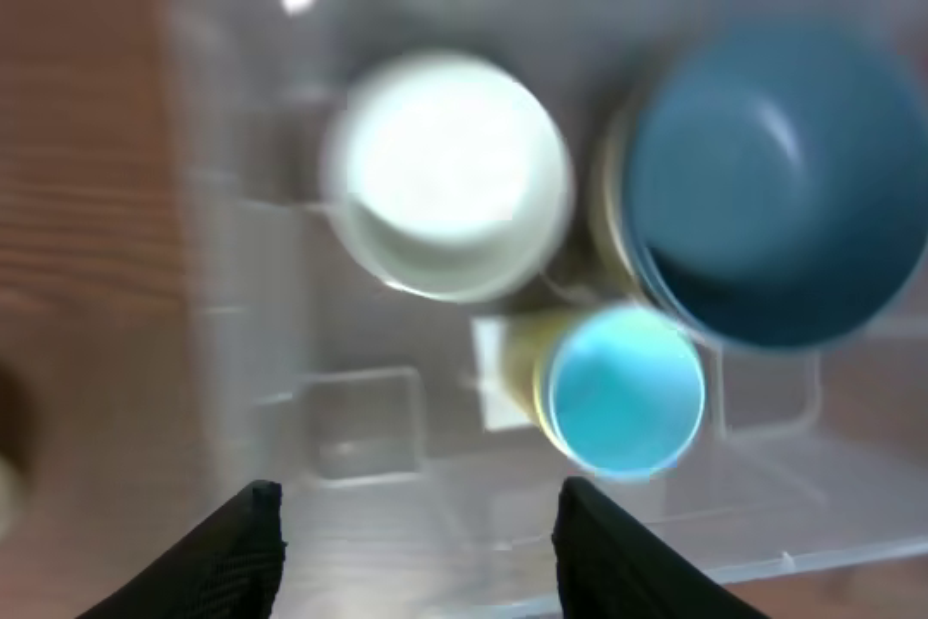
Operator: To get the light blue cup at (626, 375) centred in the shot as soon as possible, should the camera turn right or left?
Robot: right
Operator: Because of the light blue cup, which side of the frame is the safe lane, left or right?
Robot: left
